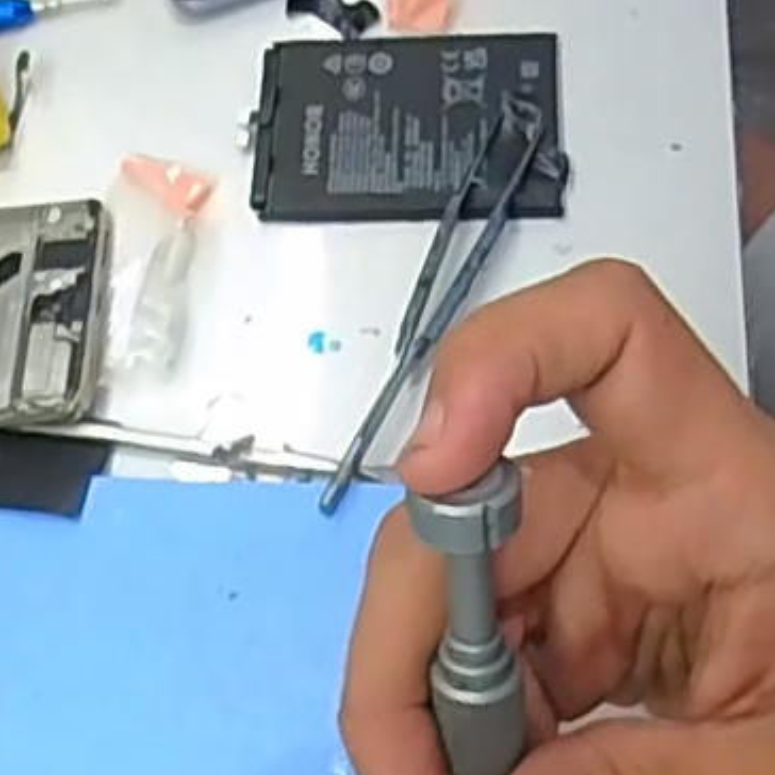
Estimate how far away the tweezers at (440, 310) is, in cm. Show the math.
Opposite edges: (540, 114), (330, 515)
Actual span parallel to the image plane ~ 12.6 cm
Span in pixels = sqrt((540 - 330)**2 + (515 - 114)**2) = 453 px
Focal length ~ 1230 px
Depth = focal length * actual span / span in pixels = 1230 * 12.6 / 453 = 34.2 cm
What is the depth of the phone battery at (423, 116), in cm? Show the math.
Opposite edges: (250, 133), (561, 124)
Actual span parallel to the image plane ~ 9.6 cm
Span in pixels = sqrt((561 - 250)**2 + (133 - 124)**2) = 311 px
Depth = focal length * actual span / span in pixels = 1230 * 9.6 / 311 = 38.0 cm
